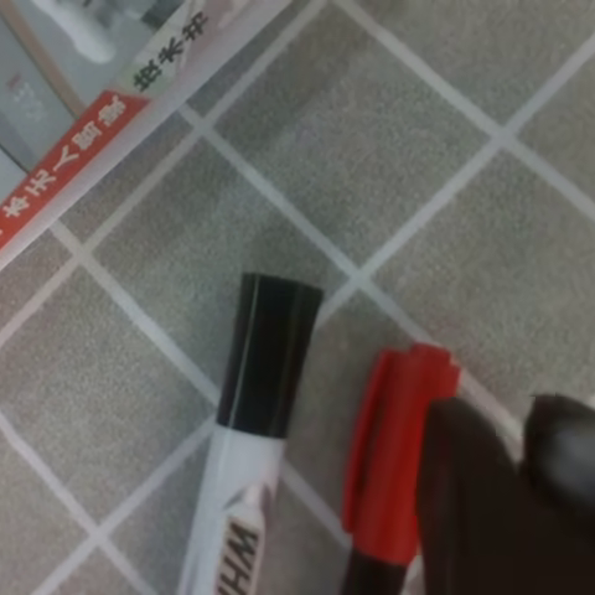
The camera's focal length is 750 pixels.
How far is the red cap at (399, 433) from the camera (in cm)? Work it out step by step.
Physical span ~ 4.1 cm
Opposite edges: (370, 554), (422, 344)
Span in the image = sqrt((422 - 370)**2 + (554 - 344)**2) = 216 px
Distance from the camera = focal length * physical span / span in the image = 750 * 4.1 / 216 = 14.2 cm
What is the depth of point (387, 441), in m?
0.14
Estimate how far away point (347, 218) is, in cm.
15.5
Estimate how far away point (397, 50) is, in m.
0.15
